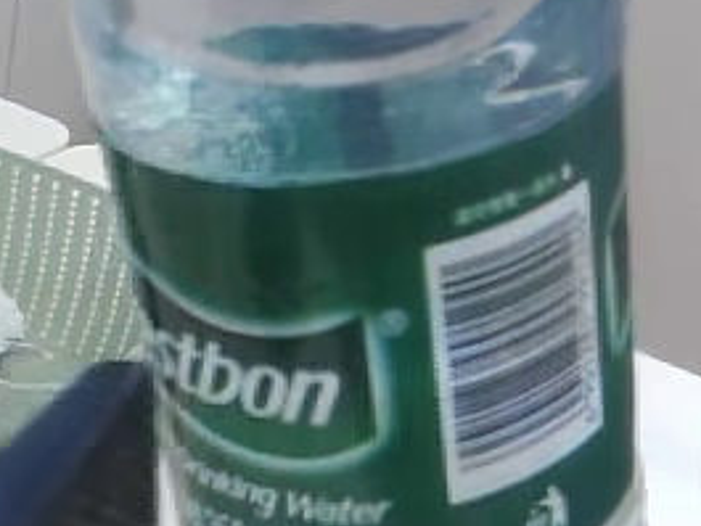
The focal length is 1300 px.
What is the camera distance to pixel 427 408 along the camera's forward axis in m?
0.18

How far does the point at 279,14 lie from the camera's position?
0.16m

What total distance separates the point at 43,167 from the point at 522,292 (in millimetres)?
495

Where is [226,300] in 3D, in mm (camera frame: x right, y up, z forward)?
(-16, -5, 173)

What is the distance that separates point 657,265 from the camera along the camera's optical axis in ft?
6.33

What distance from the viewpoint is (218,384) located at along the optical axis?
0.595 ft

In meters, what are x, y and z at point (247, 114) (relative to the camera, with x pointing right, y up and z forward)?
(-0.013, 0.018, 0.161)

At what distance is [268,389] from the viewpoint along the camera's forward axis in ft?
0.58

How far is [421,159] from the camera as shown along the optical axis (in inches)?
6.38

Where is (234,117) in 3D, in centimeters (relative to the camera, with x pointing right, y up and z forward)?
(-1.4, 1.8, 16.1)

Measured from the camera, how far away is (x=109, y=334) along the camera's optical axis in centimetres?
64.2

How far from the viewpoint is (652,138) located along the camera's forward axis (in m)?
1.84

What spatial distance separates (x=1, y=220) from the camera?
650 mm

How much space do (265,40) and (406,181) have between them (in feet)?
0.08

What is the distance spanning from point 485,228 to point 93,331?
1.635ft
